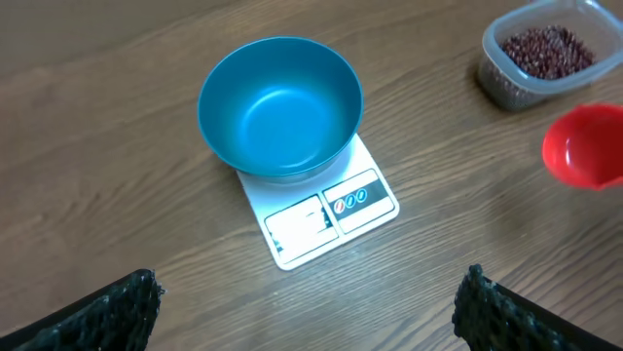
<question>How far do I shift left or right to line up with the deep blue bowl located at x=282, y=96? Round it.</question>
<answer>left 0.04 metres</answer>
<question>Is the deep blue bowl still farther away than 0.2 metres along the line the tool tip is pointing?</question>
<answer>yes</answer>
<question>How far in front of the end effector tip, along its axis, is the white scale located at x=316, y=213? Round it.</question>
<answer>0.23 metres</answer>
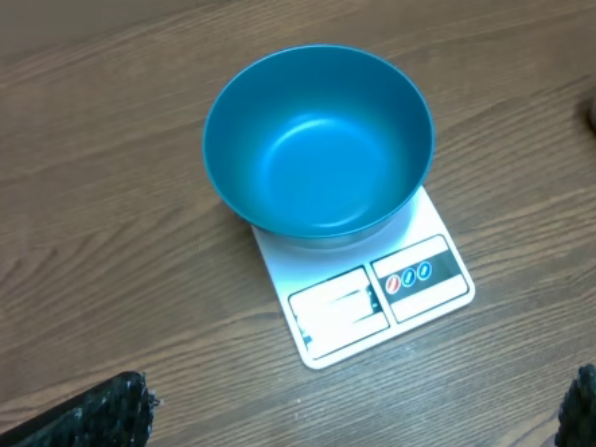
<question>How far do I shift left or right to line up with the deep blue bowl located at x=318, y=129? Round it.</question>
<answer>left 0.04 metres</answer>
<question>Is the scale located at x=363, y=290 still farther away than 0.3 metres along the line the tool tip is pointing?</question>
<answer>no</answer>
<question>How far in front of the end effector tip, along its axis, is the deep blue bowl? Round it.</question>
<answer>0.32 metres</answer>
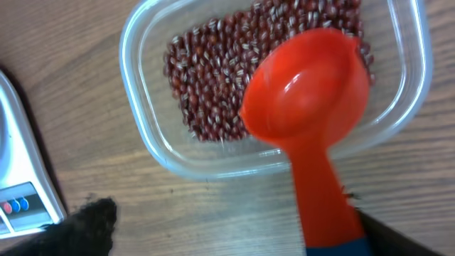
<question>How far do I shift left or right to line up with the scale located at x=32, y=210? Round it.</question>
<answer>left 0.22 metres</answer>
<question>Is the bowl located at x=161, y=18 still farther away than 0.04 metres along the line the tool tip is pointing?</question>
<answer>yes</answer>
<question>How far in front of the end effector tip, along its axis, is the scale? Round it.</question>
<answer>0.12 metres</answer>
